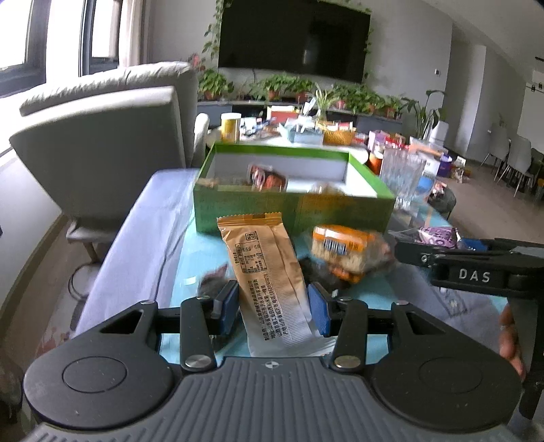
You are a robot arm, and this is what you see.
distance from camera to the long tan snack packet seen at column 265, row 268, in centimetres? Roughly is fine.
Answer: 16 centimetres
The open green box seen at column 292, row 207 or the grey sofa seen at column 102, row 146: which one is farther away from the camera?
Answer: The grey sofa
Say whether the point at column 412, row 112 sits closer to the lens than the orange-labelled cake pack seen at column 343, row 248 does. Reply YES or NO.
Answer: NO
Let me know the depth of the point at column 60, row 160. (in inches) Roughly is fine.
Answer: 21 inches
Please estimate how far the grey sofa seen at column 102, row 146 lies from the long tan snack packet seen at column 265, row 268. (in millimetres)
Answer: 639 millimetres
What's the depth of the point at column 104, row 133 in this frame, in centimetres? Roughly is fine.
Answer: 51 centimetres
